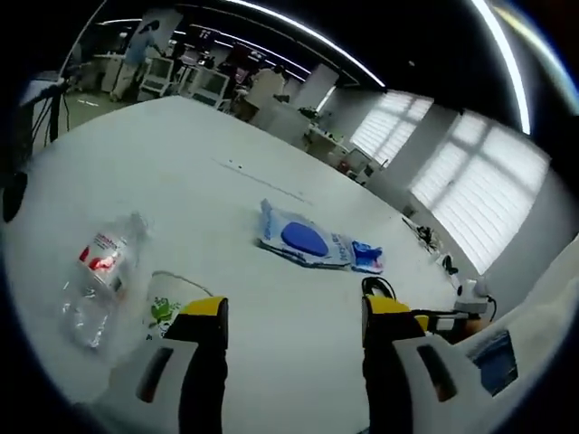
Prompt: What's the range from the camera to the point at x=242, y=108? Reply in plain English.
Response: The point at x=242, y=108 appears at a camera distance of 253.0 cm.

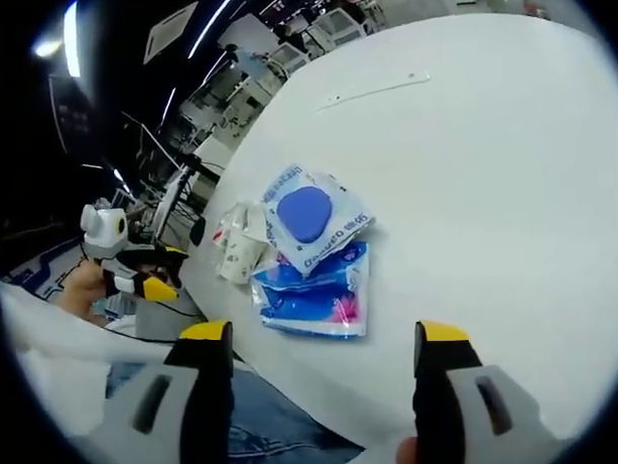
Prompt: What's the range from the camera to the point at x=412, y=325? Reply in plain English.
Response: The point at x=412, y=325 appears at a camera distance of 16.8 cm.

